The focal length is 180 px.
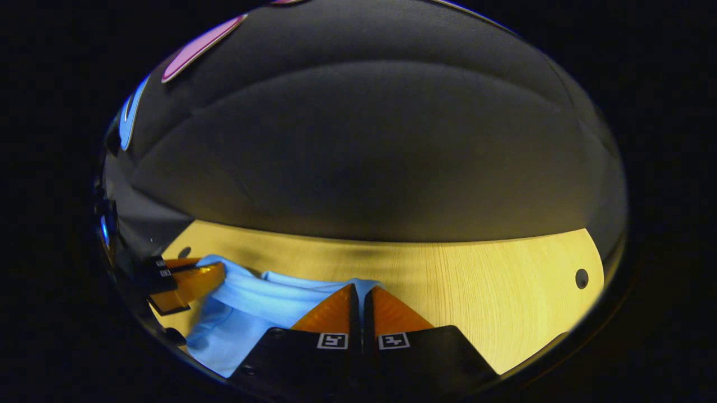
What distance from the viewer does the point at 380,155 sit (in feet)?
0.443

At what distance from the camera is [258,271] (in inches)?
9.36

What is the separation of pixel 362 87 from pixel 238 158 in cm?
13.8

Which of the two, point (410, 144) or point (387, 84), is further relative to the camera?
point (410, 144)

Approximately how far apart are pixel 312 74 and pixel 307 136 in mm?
55

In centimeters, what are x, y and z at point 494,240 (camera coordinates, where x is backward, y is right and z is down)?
(-23.3, 22.4, 6.5)

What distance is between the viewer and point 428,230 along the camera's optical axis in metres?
0.223

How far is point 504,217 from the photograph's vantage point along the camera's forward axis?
0.179 m

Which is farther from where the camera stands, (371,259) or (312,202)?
(371,259)

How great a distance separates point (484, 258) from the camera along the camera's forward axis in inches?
8.34

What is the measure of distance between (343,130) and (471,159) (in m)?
0.107

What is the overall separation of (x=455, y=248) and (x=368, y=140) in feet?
0.730

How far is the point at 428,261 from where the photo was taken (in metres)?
0.230

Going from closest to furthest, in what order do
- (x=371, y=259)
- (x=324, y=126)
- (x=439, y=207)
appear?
(x=324, y=126), (x=439, y=207), (x=371, y=259)

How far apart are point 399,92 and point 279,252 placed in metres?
0.297

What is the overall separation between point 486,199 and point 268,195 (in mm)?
247

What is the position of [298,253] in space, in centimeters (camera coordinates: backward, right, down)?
(-27.0, -9.9, 8.7)

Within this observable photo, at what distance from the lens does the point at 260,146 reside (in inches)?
5.27

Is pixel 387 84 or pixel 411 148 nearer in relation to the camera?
pixel 387 84

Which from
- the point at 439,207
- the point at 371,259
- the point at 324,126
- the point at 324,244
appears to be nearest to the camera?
the point at 324,126

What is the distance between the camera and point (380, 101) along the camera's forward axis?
0.098 meters

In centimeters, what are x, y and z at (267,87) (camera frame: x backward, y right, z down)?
(-8.8, -6.5, -9.6)

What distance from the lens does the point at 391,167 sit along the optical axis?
14.4cm
